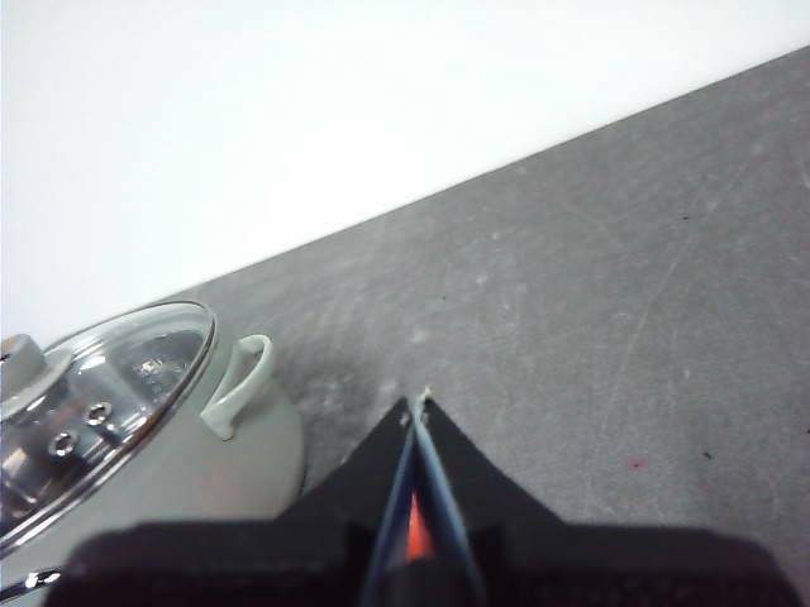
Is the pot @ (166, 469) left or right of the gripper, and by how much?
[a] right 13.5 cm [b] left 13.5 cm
[b]
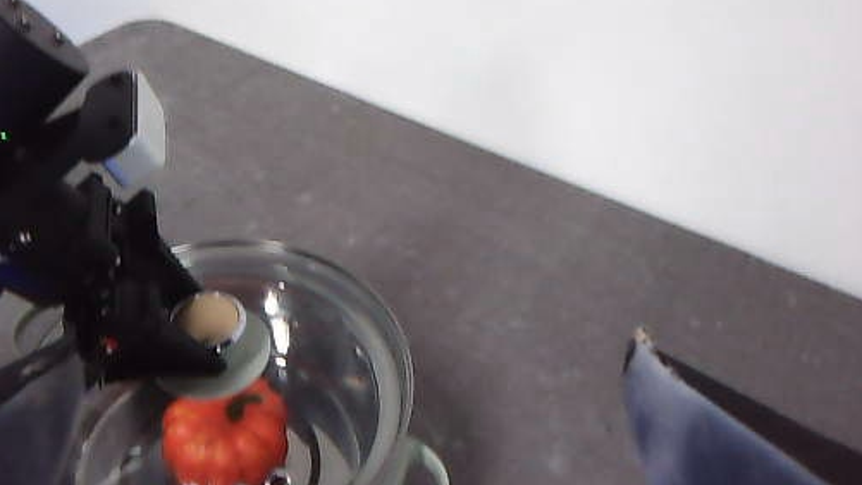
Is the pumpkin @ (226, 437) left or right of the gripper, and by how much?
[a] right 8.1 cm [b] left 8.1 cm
[b]
